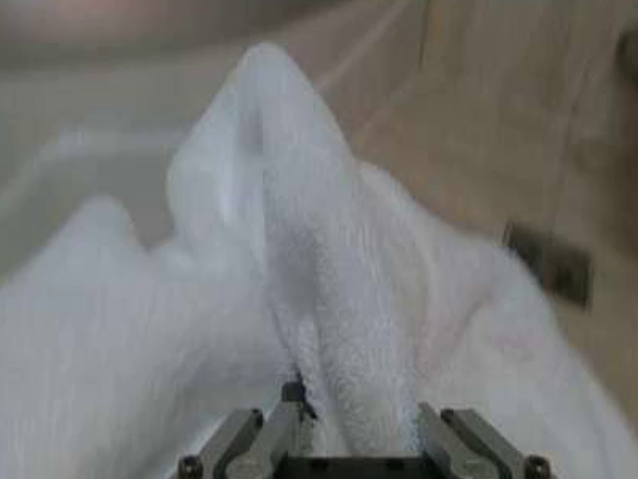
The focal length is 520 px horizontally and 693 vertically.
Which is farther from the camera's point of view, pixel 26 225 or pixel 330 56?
pixel 330 56

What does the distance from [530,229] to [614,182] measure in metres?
0.191

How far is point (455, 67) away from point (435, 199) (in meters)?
0.253

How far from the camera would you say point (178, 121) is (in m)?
0.450

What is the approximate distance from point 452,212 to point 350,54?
0.183 m

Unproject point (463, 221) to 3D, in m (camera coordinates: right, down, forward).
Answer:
(0.162, -0.015, 0.579)

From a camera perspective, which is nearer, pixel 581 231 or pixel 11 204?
pixel 11 204

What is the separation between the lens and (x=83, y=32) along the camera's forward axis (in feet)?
1.239

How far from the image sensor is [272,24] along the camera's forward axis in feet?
1.581

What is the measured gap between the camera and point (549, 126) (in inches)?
29.41

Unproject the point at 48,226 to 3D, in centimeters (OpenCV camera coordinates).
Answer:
(-22.3, -0.8, 42.5)

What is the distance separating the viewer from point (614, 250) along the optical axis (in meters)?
0.584

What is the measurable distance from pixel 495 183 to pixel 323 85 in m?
0.237

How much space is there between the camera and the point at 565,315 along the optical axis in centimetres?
50.5

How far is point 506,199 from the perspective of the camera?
2.038 ft

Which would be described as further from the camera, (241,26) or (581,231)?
(581,231)

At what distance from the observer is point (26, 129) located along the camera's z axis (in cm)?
39.1
